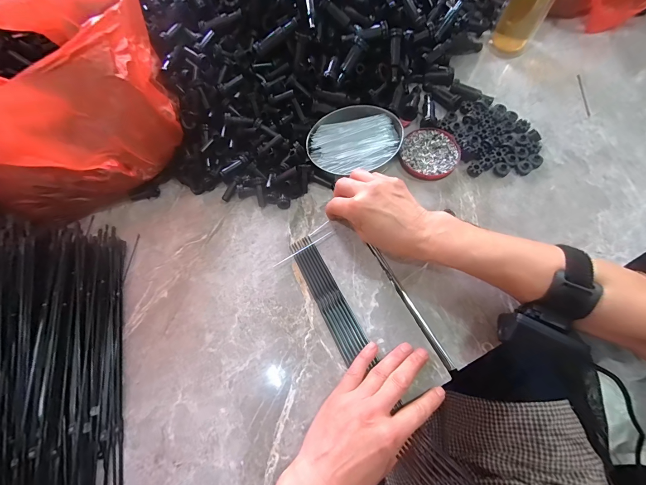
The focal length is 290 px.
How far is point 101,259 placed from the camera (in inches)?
14.36

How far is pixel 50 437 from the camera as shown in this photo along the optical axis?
0.280 meters

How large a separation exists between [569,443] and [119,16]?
0.765 m

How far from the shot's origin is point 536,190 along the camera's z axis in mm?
392

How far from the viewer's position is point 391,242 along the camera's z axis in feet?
1.030

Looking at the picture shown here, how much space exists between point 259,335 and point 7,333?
0.252 metres

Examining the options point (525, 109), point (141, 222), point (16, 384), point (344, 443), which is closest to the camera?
point (344, 443)

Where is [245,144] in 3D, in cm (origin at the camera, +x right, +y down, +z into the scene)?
(-10.8, -13.6, 40.6)

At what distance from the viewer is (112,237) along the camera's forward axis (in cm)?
38.4

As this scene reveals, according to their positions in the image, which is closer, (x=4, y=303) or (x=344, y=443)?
(x=344, y=443)

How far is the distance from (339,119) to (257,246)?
220mm

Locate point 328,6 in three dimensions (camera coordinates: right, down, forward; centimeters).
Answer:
(0.8, -32.7, 40.3)

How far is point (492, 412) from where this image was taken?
0.427 metres

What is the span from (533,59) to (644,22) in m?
0.205

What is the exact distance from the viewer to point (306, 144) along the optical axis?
41.1 cm

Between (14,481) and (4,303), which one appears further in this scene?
(4,303)

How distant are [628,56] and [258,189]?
24.87 inches

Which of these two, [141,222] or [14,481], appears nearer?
[14,481]

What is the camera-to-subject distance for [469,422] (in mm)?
453

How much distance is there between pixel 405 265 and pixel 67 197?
43.0 cm

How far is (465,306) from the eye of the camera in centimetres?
34.2

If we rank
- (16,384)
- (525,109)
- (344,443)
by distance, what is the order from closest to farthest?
(344,443), (16,384), (525,109)

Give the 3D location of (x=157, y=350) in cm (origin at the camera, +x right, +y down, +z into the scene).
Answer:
(-19.0, 12.4, 33.5)
